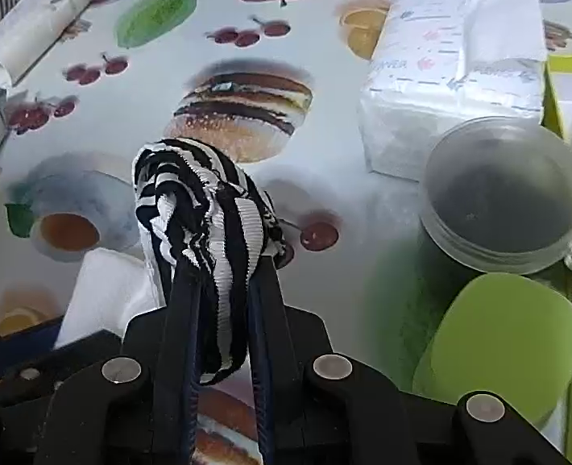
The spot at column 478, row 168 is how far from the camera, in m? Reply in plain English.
Relative to the camera, the spot at column 478, row 168 sits at a depth of 0.182 meters.
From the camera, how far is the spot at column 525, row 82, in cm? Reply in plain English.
From the viewpoint of this photo, the spot at column 525, row 82 is 19.1 centimeters away.
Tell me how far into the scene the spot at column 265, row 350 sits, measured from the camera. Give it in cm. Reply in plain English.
Relative to the camera, the spot at column 265, row 350 sits at a depth of 8.8 centimeters.
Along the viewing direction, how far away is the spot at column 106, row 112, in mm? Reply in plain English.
Measured from the camera, the spot at column 106, row 112 is 347 millimeters away.
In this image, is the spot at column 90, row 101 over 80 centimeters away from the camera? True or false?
false
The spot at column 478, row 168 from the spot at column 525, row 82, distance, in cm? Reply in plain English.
The direct distance between the spot at column 478, row 168 and the spot at column 525, row 82 works out to 4.9 centimeters.
